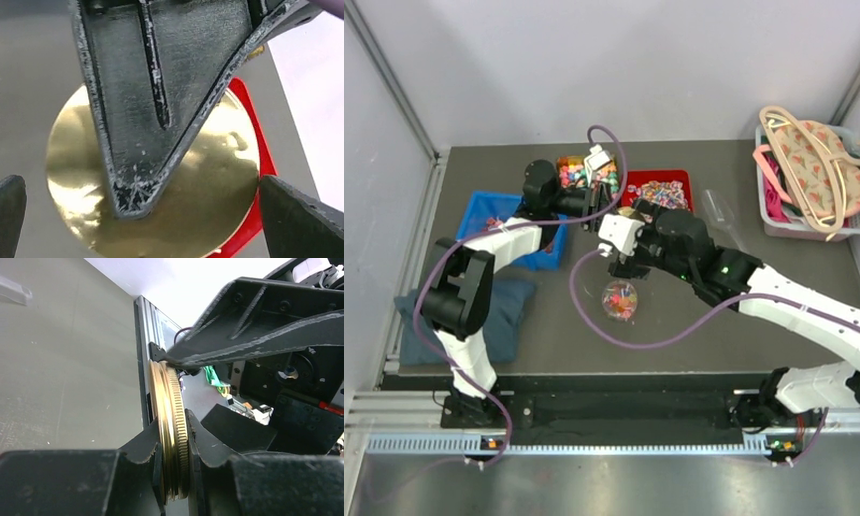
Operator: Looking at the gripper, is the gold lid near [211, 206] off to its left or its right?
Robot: Right
